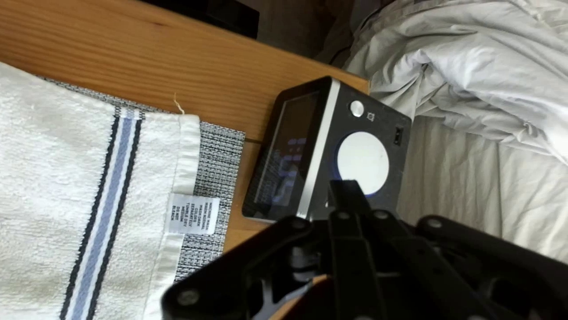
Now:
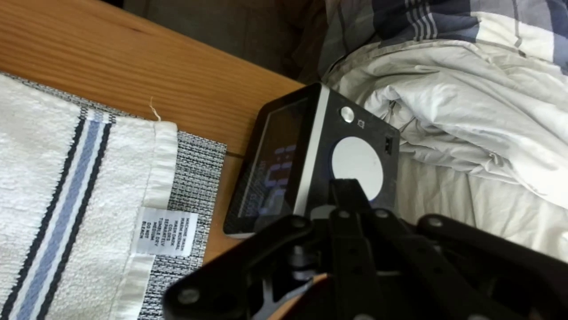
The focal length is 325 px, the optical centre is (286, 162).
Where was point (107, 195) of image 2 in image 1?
[142, 184]
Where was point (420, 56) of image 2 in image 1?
[458, 13]
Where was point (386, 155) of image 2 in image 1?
[395, 146]
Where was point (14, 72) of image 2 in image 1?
[58, 78]
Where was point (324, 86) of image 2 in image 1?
[334, 80]
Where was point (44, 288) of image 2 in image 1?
[99, 261]
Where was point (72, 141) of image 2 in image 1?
[110, 138]
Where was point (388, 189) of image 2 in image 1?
[394, 180]
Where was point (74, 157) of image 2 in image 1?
[113, 151]
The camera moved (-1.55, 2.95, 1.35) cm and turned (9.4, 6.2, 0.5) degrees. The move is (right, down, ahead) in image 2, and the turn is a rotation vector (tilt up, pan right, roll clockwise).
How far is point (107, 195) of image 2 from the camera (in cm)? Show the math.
Same point in image 1: (142, 184)
Lens distortion: small
Without the rotation = (142, 184) rotated by (-9.4, -6.2, -0.5) degrees = (93, 243)
Disparity in y = 243 - 195 = 48 px
Pixels from centre = 243 - 162 = 81 px
Depth = (focal length × move down - pixels from centre × move ahead) / disparity = (325 × 2.95 - 81 × 1.35) / 48 = (958.75 - 109.35) / 48 = 849.4 / 48 = 17.7 cm
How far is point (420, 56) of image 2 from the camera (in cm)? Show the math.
Same point in image 1: (458, 13)
Lens distortion: small
Without the rotation = (458, 13) rotated by (-9.4, -6.2, -0.5) degrees = (406, 78)
Disparity in y = 78 - 56 = 22 px
Pixels from centre = 78 - 162 = -84 px
Depth = (focal length × move down - pixels from centre × move ahead) / disparity = (325 × 2.95 - (-84) × 1.35) / 22 = (958.75 - (-113.4)) / 22 = 1072.15 / 22 = 48.7 cm
